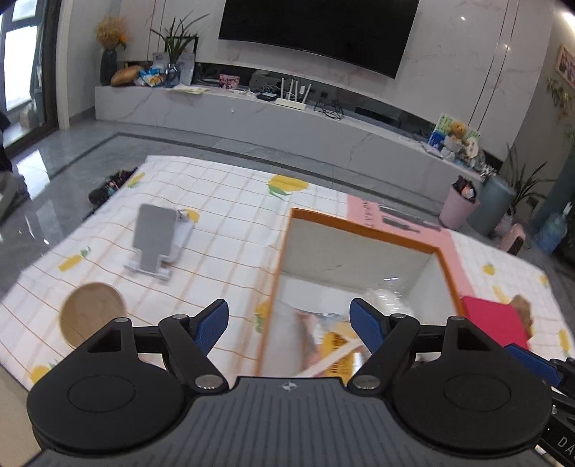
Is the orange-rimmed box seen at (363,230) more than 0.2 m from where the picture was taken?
Yes.

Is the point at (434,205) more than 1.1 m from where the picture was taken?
Yes.

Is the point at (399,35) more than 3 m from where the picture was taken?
No.

